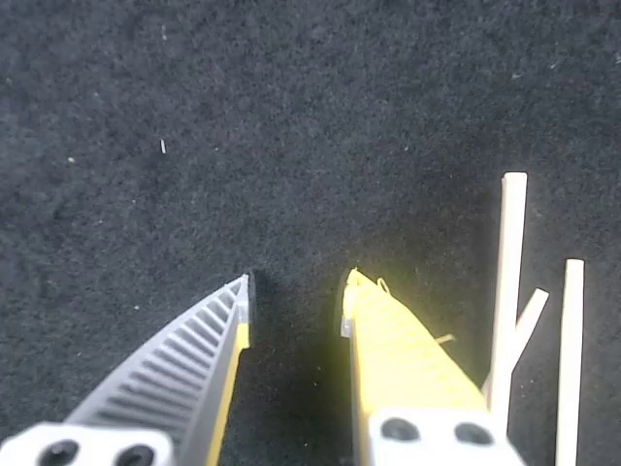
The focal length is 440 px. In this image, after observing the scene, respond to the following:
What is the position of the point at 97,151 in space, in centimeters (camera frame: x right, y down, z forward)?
(-6.0, -2.2, 13.1)

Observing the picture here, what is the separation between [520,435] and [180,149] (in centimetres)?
14.7

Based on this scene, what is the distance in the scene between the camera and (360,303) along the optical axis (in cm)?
11.4

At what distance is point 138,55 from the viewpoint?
12.9cm

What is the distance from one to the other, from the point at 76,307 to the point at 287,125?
0.270 ft

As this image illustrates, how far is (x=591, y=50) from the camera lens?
0.453 ft

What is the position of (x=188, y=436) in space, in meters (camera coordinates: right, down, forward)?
(-0.019, 0.035, 0.075)

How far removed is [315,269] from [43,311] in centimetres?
8.1

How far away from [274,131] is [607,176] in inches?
4.28

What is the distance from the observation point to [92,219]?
0.437 feet

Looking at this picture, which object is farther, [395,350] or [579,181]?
[579,181]

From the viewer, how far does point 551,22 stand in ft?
0.446

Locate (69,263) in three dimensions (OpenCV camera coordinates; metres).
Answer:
(-0.068, 0.011, 0.131)

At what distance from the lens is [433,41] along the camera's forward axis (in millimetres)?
134

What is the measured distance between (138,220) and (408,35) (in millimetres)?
99

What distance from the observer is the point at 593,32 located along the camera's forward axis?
0.137m

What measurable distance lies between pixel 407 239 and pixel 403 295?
17 mm

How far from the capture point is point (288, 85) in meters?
0.132

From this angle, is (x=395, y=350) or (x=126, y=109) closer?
(x=395, y=350)

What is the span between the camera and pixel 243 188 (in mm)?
135
